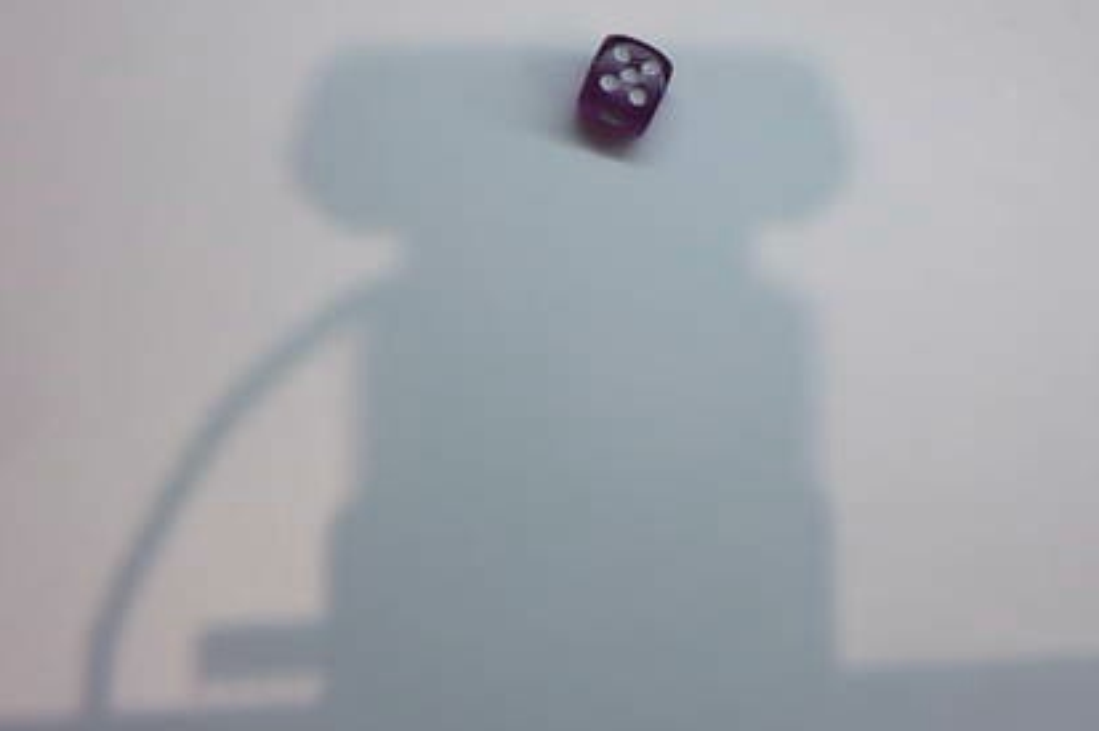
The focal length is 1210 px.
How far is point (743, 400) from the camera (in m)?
0.20
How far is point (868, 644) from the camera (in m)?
0.20
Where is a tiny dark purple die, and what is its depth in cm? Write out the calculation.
Pixel: (621, 89)
Opposite edges: (595, 143), (645, 43)
Span in the image = sqrt((645 - 595)^2 + (143 - 43)^2) = 112 px
Physical span ≈ 1.9 cm
Depth = focal length * physical span / span in the image = 1210 * 1.9 / 112 = 20.5 cm
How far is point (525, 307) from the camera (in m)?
0.20
